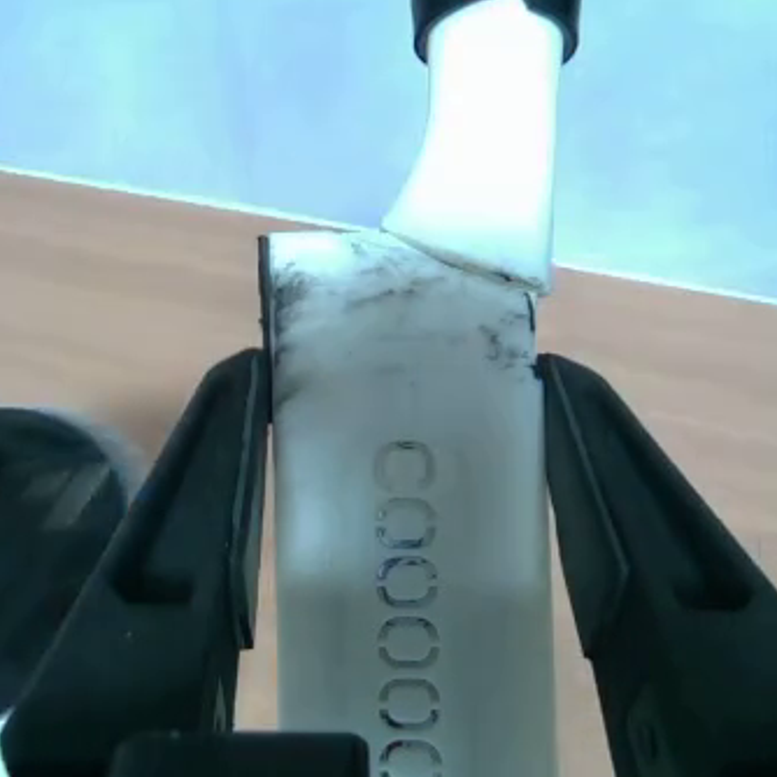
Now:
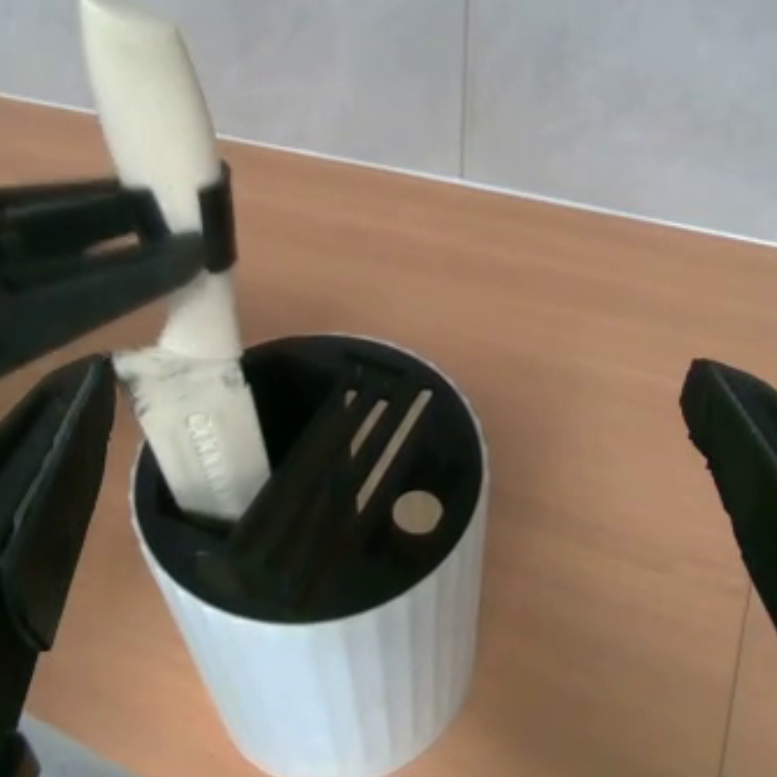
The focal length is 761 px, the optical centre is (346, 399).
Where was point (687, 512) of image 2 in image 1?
hidden
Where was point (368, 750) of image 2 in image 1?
out of view
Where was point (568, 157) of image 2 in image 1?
[343, 185]
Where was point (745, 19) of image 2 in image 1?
hidden
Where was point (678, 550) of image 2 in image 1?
hidden
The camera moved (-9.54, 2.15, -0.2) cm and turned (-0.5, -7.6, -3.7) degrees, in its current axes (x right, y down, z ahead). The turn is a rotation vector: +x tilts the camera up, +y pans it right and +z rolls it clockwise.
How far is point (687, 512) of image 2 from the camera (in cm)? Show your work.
Same point in image 1: hidden, so can't triangulate
Depth ≈ 50.9 cm
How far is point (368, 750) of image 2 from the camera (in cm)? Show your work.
Same point in image 1: out of view, so can't triangulate
Depth ≈ 37.6 cm
